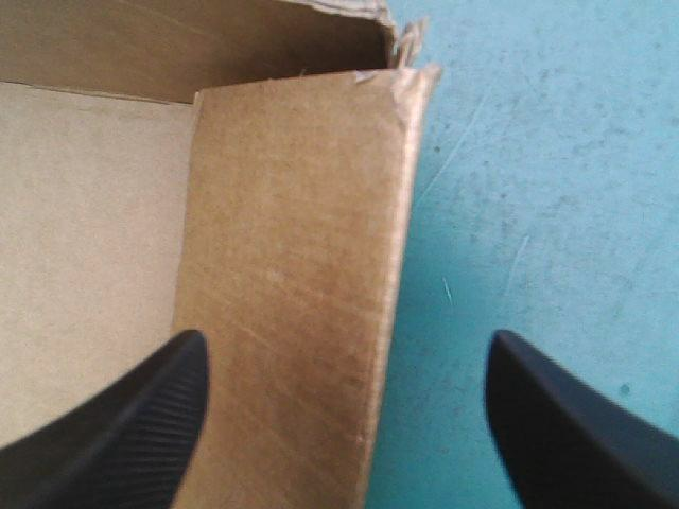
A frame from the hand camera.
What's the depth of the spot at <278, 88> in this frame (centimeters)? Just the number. 13.3
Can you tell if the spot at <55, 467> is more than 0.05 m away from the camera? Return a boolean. True
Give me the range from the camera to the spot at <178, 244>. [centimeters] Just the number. 22.4
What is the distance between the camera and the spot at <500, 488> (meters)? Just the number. 0.211
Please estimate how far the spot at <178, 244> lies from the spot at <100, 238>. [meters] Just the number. 0.035
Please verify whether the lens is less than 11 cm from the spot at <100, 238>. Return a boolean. False
